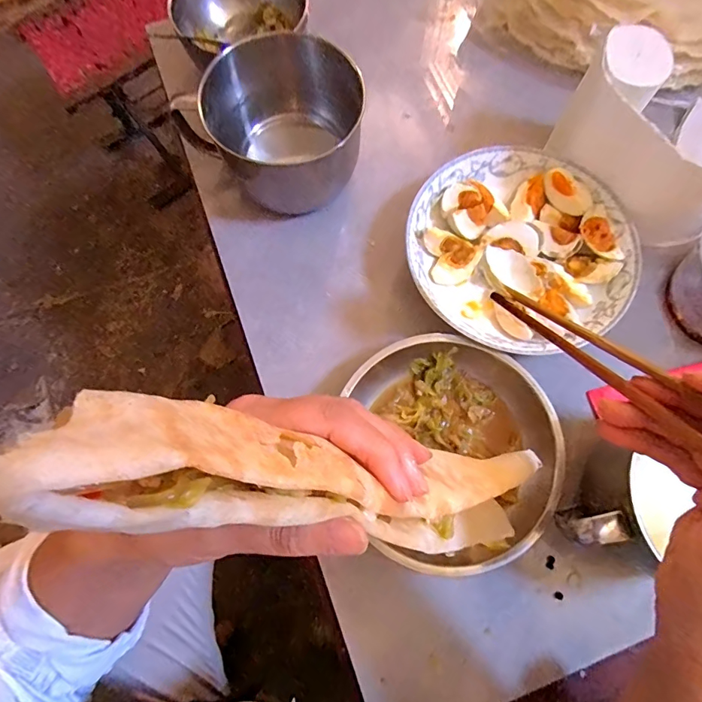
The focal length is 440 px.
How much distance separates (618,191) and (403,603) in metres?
0.420

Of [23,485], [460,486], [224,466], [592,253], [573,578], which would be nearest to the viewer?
[23,485]

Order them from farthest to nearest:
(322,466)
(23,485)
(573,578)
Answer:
(573,578) → (322,466) → (23,485)

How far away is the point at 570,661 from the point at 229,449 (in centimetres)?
37.1

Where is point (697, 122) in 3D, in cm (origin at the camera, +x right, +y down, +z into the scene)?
(38.2, -25.1, 48.4)

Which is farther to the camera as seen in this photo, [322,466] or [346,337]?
[346,337]

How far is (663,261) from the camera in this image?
44.6cm

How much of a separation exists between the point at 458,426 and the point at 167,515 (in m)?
0.319

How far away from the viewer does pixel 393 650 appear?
35.5 cm

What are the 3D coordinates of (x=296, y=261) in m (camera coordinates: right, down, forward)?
(-0.056, -0.092, 0.453)

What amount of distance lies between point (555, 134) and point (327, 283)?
0.287 m

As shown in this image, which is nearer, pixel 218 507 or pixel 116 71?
pixel 218 507

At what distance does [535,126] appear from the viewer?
1.658 ft

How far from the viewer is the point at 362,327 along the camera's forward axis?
1.412ft

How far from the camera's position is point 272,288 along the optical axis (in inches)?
17.35

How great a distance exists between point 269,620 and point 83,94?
40.19 inches

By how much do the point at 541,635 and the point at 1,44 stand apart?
2315 mm

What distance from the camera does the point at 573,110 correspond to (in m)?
0.426

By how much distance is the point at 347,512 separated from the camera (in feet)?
0.527

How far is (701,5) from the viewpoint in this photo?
473mm

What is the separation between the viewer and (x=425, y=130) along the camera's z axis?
0.506m

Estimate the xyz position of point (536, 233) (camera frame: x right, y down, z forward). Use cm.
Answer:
(17.7, -11.3, 42.1)

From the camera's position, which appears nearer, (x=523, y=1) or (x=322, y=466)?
(x=322, y=466)
